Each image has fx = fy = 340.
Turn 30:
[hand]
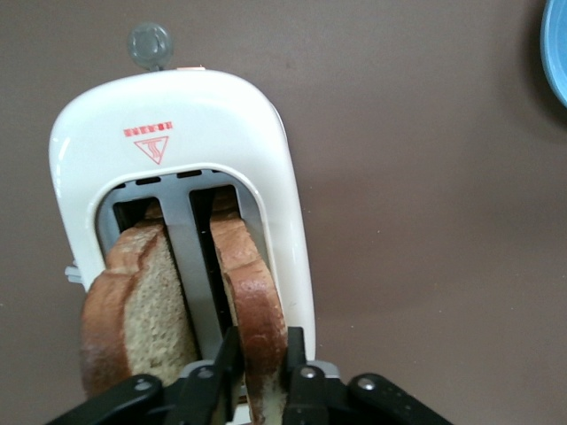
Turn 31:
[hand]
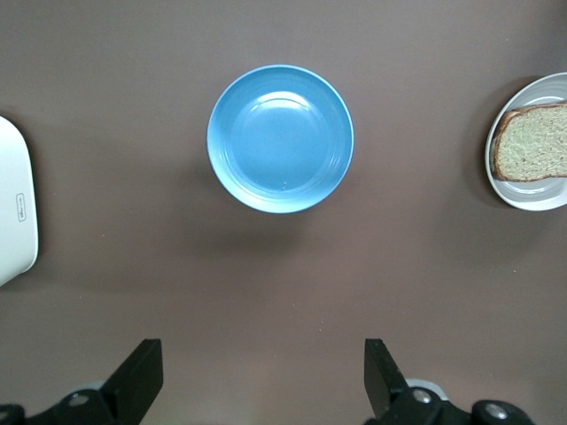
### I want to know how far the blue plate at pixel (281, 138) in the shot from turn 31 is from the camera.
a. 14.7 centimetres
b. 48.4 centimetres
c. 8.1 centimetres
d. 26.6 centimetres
b

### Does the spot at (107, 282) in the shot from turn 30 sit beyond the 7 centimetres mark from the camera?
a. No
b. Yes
b

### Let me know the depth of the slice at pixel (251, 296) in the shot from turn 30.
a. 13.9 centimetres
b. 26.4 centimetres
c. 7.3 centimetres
a

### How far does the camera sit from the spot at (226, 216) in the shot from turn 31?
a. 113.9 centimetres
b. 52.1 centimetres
b

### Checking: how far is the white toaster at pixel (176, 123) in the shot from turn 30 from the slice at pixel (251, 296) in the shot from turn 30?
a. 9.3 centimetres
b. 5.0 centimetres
a

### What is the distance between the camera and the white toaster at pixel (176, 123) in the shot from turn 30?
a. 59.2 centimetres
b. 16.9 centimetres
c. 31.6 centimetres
b

